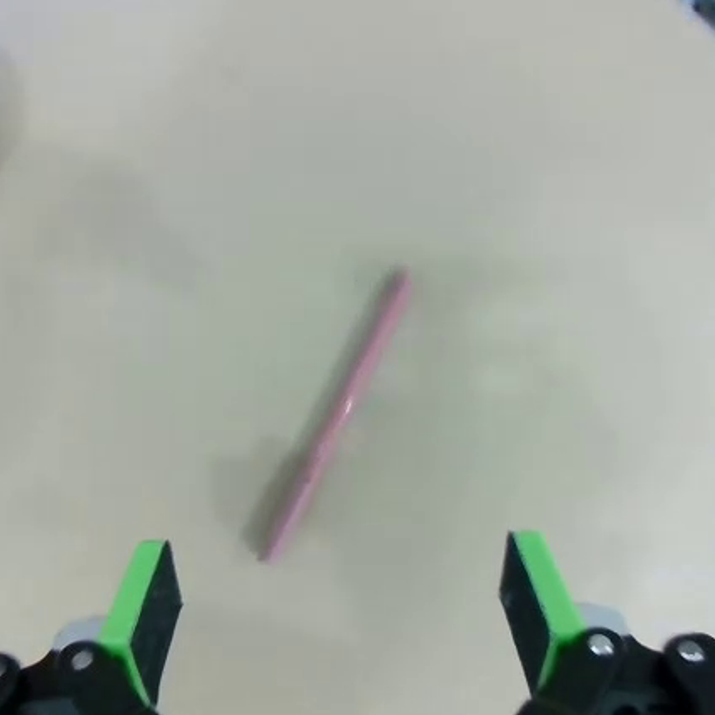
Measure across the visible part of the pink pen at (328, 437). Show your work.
Actual size ≈ 13.9 cm
Edge pixels: (270, 561), (407, 273)
Size in the image = sqrt((407 - 270)^2 + (561 - 273)^2) = 319 px
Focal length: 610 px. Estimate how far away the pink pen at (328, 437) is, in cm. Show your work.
Depth = focal length * actual size / size in the image = 610 * 13.9 / 319 = 26.6 cm
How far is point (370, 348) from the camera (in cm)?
25.3
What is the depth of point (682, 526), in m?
0.288
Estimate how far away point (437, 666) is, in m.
0.289
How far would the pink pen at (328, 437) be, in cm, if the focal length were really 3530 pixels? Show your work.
Depth = focal length * actual size / size in the image = 3530 * 13.9 / 319 = 153.8 cm
